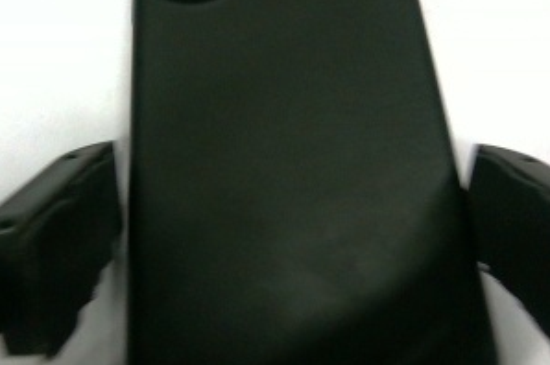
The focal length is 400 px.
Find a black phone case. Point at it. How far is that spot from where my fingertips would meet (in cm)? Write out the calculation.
Where the fingertips would meet: at (291, 174), depth: about 11.2 cm
Black phone case: at (305, 271), depth: about 8.2 cm
Forward = object depth - fingertip depth = 8.2 - 11.2 = -3.0 cm
Right of the fingertips: about 0.0 cm
Down from the fingertips: about 1.8 cm
Straight-line distance = sqrt(forward^2 + right^2 + down^2) = sqrt((-3.0)^2 + 0.0^2 + 1.8^2) = 3.5 cm
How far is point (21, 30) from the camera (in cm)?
11.2
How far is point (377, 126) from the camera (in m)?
0.091
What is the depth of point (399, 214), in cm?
8.5
